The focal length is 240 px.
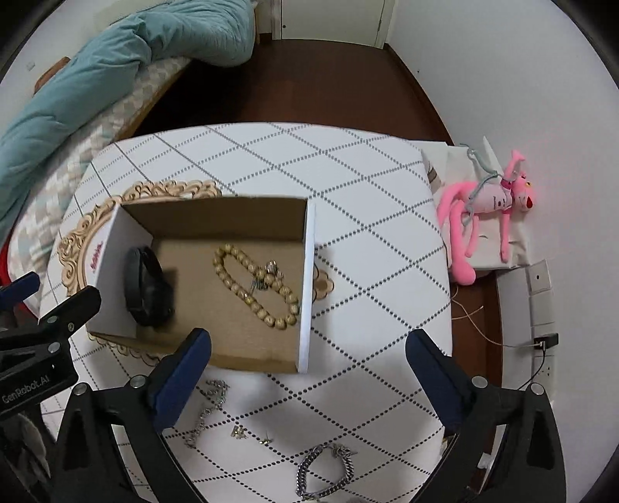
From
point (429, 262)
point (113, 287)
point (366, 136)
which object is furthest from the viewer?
point (366, 136)

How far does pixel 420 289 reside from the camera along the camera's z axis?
0.227m

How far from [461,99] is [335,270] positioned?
1070 mm

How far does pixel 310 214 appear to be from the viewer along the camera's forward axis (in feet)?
0.549

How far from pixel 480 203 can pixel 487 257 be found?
15.4 cm

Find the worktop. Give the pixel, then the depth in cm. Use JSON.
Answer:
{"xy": [348, 163], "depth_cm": 27.7}

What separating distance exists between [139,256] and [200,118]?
3.645 feet

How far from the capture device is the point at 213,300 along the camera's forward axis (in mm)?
213

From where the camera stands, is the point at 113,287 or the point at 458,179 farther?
the point at 458,179

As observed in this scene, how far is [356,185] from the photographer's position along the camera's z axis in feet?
0.871

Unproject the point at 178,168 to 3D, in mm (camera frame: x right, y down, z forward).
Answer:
(-172, -125, 266)

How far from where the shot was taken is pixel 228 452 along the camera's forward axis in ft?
0.542

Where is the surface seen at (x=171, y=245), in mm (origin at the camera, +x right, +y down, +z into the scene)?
(-147, -18, 227)

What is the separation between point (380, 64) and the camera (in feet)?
4.091

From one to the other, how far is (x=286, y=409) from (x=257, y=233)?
0.543ft

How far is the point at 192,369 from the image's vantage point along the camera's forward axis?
0.084 m

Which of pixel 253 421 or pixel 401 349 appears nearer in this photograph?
pixel 253 421

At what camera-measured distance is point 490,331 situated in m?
0.619
